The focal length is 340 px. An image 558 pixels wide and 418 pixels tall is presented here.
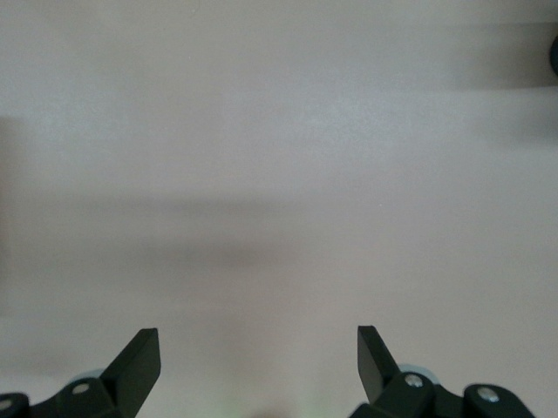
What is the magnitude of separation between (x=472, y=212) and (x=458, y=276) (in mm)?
119

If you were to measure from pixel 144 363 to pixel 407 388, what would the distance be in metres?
0.099

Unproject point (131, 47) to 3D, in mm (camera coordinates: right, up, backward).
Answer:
(-255, 278, -570)

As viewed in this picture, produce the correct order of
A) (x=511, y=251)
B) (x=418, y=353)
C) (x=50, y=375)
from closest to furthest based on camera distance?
1. (x=511, y=251)
2. (x=418, y=353)
3. (x=50, y=375)

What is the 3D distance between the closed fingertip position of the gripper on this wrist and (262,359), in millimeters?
547

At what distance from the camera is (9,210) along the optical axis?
0.630 metres

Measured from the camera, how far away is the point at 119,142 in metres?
0.599

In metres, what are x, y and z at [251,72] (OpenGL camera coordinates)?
(-0.050, 0.233, -0.569)

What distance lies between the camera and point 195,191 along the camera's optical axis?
60.7 centimetres

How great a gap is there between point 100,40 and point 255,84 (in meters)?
0.274

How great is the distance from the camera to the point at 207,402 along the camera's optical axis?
68.2 centimetres

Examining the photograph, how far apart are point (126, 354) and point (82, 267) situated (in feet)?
2.008

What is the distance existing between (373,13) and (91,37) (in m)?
0.476

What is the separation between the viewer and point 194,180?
0.604 m

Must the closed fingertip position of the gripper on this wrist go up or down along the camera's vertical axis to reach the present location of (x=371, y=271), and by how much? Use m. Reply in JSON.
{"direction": "down", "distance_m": 0.052}

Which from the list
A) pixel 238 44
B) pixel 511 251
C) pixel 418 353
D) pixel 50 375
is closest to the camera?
pixel 238 44

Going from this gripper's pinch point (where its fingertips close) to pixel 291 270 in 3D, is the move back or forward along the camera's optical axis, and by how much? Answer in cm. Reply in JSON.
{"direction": "forward", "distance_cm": 46.1}

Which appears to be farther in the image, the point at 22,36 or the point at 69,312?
the point at 69,312

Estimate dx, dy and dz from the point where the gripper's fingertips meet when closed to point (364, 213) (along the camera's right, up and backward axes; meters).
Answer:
(0.158, 0.054, -0.436)

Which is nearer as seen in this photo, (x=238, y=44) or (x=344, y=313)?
(x=238, y=44)

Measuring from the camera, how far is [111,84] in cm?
58.2

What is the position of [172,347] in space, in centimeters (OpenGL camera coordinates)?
(-21.5, -27.1, -66.4)

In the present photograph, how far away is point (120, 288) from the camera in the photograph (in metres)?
0.647

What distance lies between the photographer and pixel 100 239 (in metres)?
0.632

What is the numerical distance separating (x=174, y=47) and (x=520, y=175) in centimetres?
63.1

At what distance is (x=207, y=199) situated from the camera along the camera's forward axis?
60.9cm

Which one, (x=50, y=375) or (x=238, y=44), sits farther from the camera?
(x=50, y=375)
